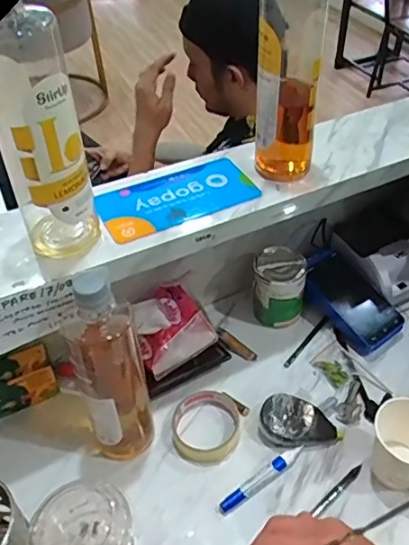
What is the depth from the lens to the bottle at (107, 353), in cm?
57.2
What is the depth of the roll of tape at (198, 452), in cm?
66.1
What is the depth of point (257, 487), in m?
0.605
